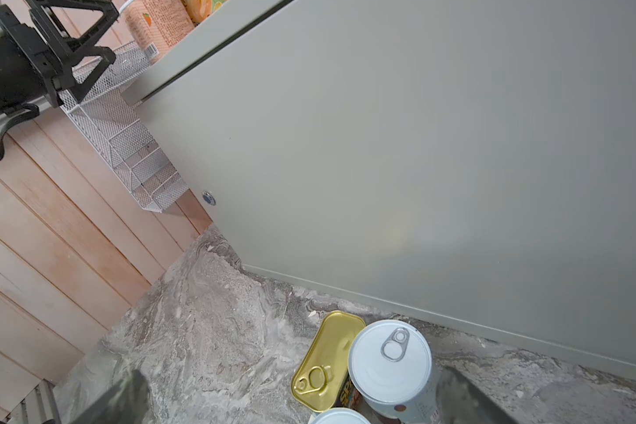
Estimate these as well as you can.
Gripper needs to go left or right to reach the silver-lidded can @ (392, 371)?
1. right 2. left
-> 1. right
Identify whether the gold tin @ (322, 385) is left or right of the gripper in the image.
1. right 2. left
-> 1. right
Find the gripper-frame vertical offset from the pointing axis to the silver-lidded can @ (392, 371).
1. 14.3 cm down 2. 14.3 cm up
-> 1. 14.3 cm down
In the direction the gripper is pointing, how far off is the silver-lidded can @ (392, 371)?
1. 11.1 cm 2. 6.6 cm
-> 1. 11.1 cm
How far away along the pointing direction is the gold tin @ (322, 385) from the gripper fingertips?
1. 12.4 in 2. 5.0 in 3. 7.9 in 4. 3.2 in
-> 2. 5.0 in
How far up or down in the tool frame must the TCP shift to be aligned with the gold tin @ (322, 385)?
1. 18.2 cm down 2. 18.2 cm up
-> 1. 18.2 cm down
